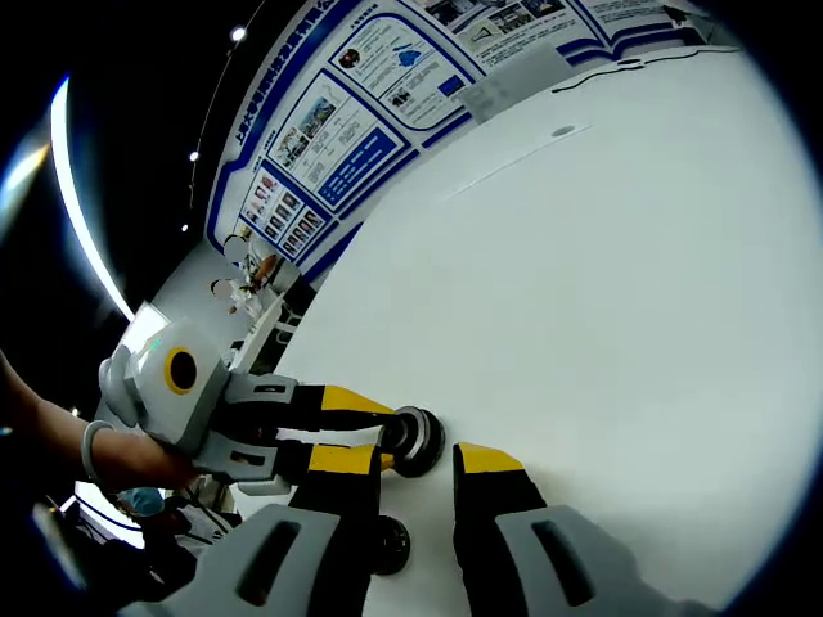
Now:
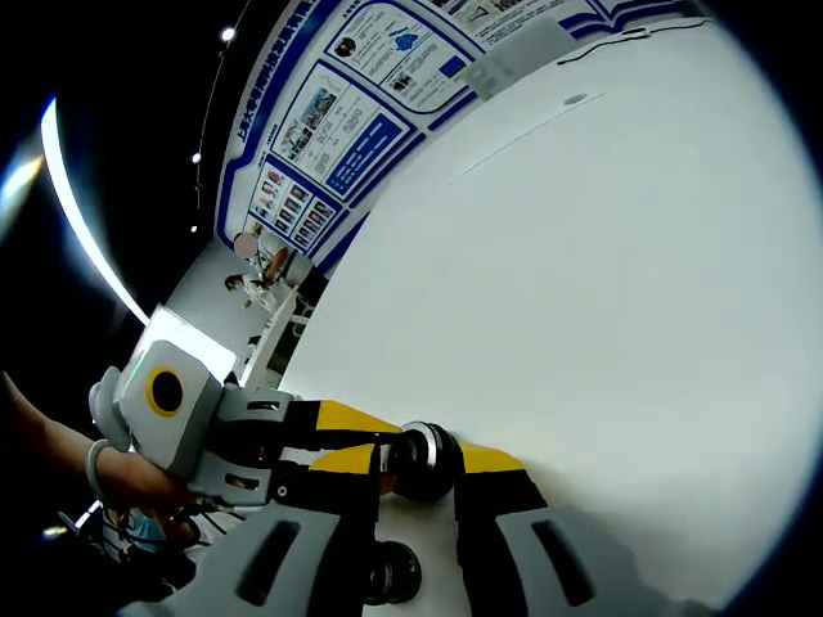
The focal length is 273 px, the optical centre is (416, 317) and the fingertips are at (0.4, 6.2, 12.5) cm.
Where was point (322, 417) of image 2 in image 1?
[326, 399]
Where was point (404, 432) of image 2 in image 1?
[398, 415]
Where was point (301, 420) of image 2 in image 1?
[306, 402]
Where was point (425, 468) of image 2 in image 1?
[415, 448]
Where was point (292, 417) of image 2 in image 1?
[298, 399]
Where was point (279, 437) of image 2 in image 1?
[285, 418]
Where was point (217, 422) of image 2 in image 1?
[224, 403]
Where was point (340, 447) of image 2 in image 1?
[343, 427]
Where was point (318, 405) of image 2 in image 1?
[322, 389]
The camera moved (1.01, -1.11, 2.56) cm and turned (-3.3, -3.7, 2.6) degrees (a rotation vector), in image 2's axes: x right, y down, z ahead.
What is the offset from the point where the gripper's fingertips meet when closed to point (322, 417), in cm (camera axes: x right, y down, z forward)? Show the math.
Match in image 1: (326, 399)
Lens distortion: small
Without the rotation = (326, 399) rotated by (3.3, 3.7, -2.6) degrees = (350, 384)
Shift in y = 384 − 417 = -33 px
Pixels from centre = 384 − 317 = 67 px
Depth = (focal length × move down − pixels from centre × move ahead) / shift = (273 × (-1.11) − 67 × 2.56) / (-33) = (-303.03 − 171.52) / (-33) = -474.55 / (-33) = 14.4 cm
Right of the camera ≈ -5.5 cm
Down from the camera ≈ 5.8 cm
Offset = (right, down, depth) − fingertips = (-5.5, 5.8, 14.4) − (0.4, 6.2, 12.5) = (-5.9, -0.4, 1.9) cm
Between the fingers? no
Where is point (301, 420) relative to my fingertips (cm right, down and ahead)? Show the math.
Match in image 1: (306, 402)
Lens distortion: too large to triangulate
Depth by eye ≈ 13.6 cm
Right of the camera ≈ -6.5 cm
Down from the camera ≈ 5.8 cm
Offset = (right, down, depth) − fingertips = (-6.5, 5.8, 13.6) − (0.4, 6.2, 12.5) = (-6.9, -0.4, 1.1) cm
Between the fingers? no
